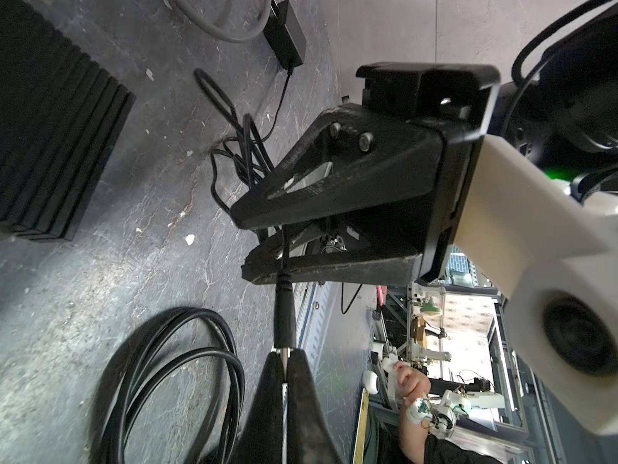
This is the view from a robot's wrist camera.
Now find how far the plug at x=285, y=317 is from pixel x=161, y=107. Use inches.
5.6 in

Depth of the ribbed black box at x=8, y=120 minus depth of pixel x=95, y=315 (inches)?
-1.9 in

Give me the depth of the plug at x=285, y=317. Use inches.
3.5 in

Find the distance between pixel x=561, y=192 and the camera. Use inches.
3.5 in

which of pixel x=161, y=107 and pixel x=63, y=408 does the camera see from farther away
pixel x=161, y=107

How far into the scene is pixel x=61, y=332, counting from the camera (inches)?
4.2 in

